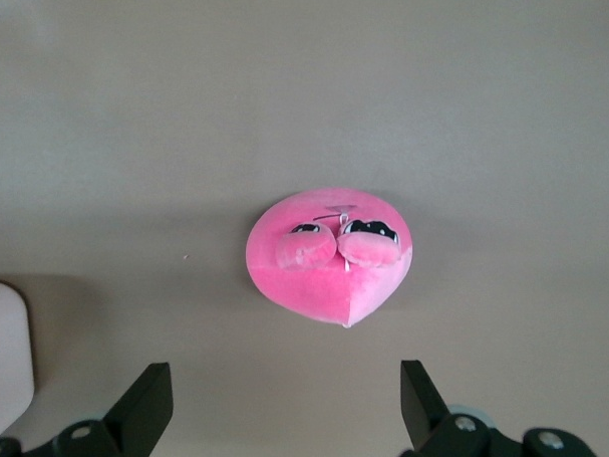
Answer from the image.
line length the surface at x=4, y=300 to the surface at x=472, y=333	610 millimetres
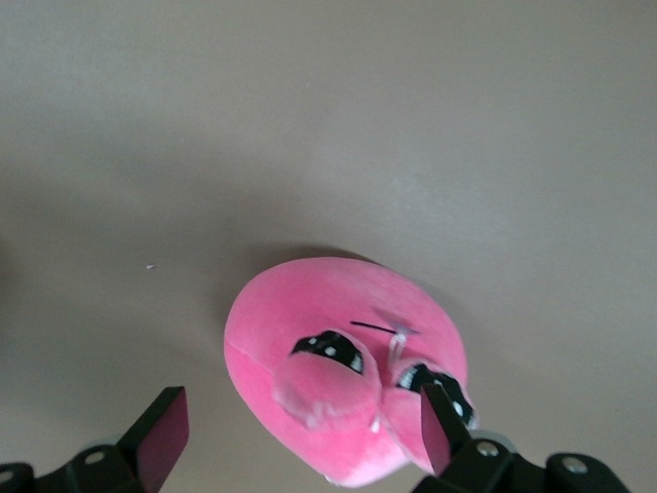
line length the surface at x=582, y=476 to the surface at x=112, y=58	409 millimetres
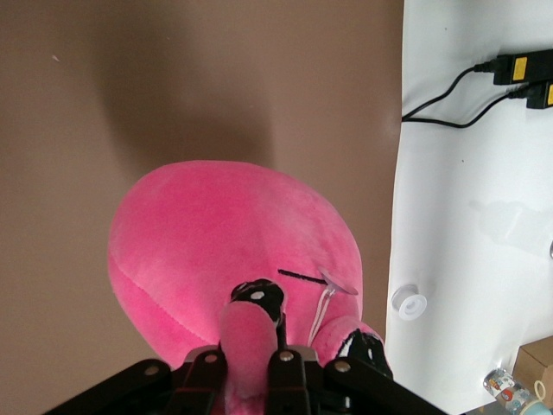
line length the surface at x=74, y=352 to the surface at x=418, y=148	591 millimetres
